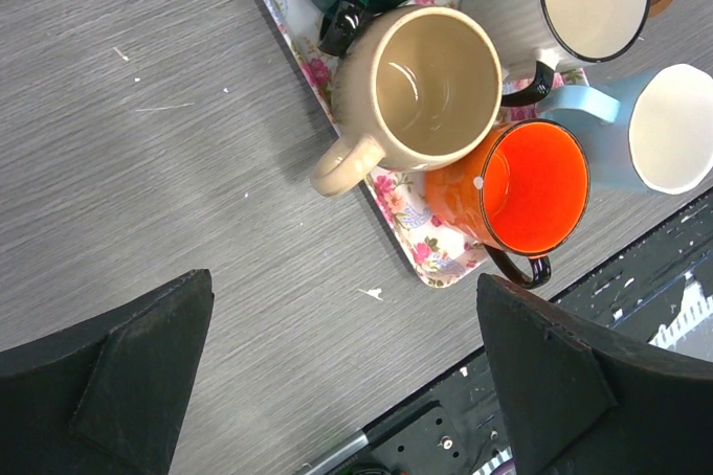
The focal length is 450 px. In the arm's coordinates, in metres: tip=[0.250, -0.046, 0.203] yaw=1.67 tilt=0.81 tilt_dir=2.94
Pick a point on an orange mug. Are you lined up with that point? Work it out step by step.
Orange mug: at (509, 195)
Where the gripper would land if it went straight down: (269, 224)
Gap right in the image ≈ 0.191 m
Gap up in the image ≈ 0.020 m
Image right, in the arm's axes = (cos(yaw), sin(yaw)) = (cos(1.67), sin(1.67)) = (-0.099, 0.995)
Image up, in the arm's axes = (-sin(yaw), cos(yaw)) = (-0.995, -0.099)
Move = gap right · image right + gap up · image up = 0.191 · (-0.099, 0.995) + 0.020 · (-0.995, -0.099) = (-0.039, 0.188) m
New position = tip + move = (0.250, -0.046) + (-0.039, 0.188) = (0.211, 0.142) m
Length of the move = √((-0.039)² + 0.188²) = 0.192 m
Lined up (within 0.02 m)? 0.192 ≥ 0.02, so no
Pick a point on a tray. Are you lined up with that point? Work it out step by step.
Tray: at (444, 254)
Where the gripper would land if it went straight down: (269, 224)
Gap right in the image ≈ 0.143 m
Gap up in the image ≈ -0.029 m
Image right, in the arm's axes = (cos(yaw), sin(yaw)) = (cos(1.67), sin(1.67)) = (-0.099, 0.995)
Image up, in the arm's axes = (-sin(yaw), cos(yaw)) = (-0.995, -0.099)
Move = gap right · image right + gap up · image up = 0.143 · (-0.099, 0.995) + (-0.029) · (-0.995, -0.099) = (0.015, 0.145) m
New position = tip + move = (0.250, -0.046) + (0.015, 0.145) = (0.265, 0.099) m
Length of the move = √(0.015² + 0.145²) = 0.146 m
Lined up (within 0.02 m)? 0.146 ≥ 0.02, so no
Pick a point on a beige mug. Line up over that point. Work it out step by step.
Beige mug: at (417, 93)
Where the gripper would land if it went straight down: (269, 224)
Gap right in the image ≈ 0.105 m
Gap up in the image ≈ 0.095 m
Image right, in the arm's axes = (cos(yaw), sin(yaw)) = (cos(1.67), sin(1.67)) = (-0.099, 0.995)
Image up, in the arm's axes = (-sin(yaw), cos(yaw)) = (-0.995, -0.099)
Move = gap right · image right + gap up · image up = 0.105 · (-0.099, 0.995) + 0.095 · (-0.995, -0.099) = (-0.105, 0.095) m
New position = tip + move = (0.250, -0.046) + (-0.105, 0.095) = (0.145, 0.049) m
Length of the move = √((-0.105)² + 0.095²) = 0.142 m
Lined up before the move (within 0.02 m)? 0.142 ≥ 0.02, so no
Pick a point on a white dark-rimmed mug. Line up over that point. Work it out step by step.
White dark-rimmed mug: at (561, 20)
Where the gripper would land if it went straight down: (269, 224)
Gap right in the image ≈ 0.169 m
Gap up in the image ≈ 0.131 m
Image right, in the arm's axes = (cos(yaw), sin(yaw)) = (cos(1.67), sin(1.67)) = (-0.099, 0.995)
Image up, in the arm's axes = (-sin(yaw), cos(yaw)) = (-0.995, -0.099)
Move = gap right · image right + gap up · image up = 0.169 · (-0.099, 0.995) + 0.131 · (-0.995, -0.099) = (-0.147, 0.155) m
New position = tip + move = (0.250, -0.046) + (-0.147, 0.155) = (0.103, 0.109) m
Length of the move = √((-0.147)² + 0.155²) = 0.214 m
Lined up before the move (within 0.02 m)? 0.214 ≥ 0.02, so no
